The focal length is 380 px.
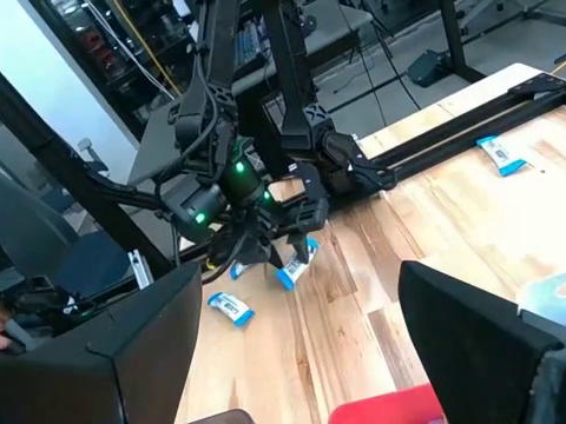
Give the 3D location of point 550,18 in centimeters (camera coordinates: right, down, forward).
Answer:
(173.2, -126.1, 252.6)

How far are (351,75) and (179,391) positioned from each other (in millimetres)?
3420

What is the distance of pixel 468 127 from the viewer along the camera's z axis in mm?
659

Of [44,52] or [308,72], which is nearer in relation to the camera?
[308,72]

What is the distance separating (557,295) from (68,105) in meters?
3.476

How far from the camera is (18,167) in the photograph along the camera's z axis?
106.60 inches

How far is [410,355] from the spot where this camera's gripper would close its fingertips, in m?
0.368

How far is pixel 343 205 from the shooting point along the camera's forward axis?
0.655 metres

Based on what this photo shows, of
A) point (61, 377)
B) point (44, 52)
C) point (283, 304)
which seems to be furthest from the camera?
point (44, 52)

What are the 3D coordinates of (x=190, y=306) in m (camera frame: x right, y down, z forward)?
(-0.023, 0.023, 0.092)

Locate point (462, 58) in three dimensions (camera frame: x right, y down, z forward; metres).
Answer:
(1.161, -0.996, 2.503)

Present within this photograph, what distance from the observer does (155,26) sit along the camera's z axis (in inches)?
123.29

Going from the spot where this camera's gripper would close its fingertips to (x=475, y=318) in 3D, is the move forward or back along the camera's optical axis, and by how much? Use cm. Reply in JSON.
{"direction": "back", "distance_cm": 3.5}

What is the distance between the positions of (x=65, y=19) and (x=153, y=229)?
3225 mm

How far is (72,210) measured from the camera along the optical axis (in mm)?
2732

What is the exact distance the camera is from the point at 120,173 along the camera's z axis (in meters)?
3.368

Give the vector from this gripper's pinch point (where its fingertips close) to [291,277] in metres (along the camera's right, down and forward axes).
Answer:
(0.006, 0.079, 0.461)

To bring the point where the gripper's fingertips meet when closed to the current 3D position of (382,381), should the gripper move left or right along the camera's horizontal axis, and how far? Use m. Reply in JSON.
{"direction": "right", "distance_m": 0.101}

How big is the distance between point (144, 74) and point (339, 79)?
1718 millimetres

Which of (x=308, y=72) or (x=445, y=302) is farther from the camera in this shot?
(x=308, y=72)

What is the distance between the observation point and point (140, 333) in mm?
66

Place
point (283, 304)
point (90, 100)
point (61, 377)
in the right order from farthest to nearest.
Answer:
point (90, 100), point (283, 304), point (61, 377)

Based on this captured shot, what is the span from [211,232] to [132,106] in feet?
11.184

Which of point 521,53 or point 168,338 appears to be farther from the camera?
point 521,53

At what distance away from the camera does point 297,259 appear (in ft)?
1.900

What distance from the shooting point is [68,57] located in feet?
10.018

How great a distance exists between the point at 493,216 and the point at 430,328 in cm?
48.8
